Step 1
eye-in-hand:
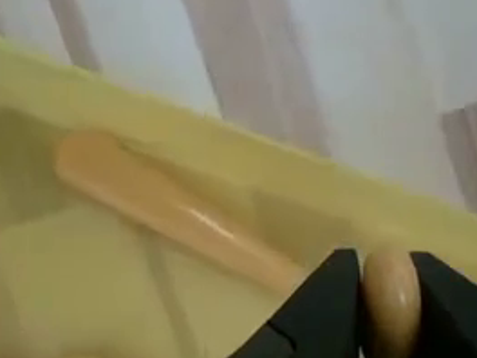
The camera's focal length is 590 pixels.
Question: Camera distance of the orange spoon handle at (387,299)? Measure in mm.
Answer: ~85 mm.

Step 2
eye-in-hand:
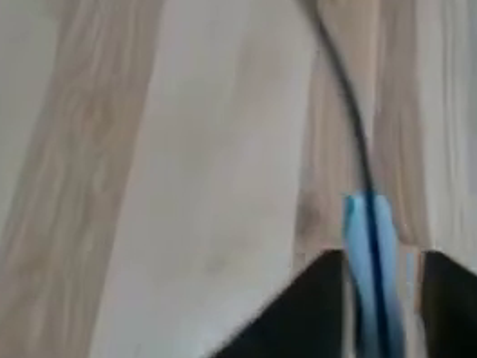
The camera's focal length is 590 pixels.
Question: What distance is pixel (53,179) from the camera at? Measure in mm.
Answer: ~286 mm.

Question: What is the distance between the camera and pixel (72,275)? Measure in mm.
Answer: ~273 mm.

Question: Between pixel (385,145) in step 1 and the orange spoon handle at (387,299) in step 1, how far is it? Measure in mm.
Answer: ~163 mm.

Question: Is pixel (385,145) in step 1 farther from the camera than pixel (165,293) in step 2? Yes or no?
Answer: No.

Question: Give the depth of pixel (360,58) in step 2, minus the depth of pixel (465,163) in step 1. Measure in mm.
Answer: 110 mm.

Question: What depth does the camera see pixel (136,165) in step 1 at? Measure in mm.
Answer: ~211 mm.

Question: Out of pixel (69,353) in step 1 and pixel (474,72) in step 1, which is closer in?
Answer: Pixel (69,353) in step 1.

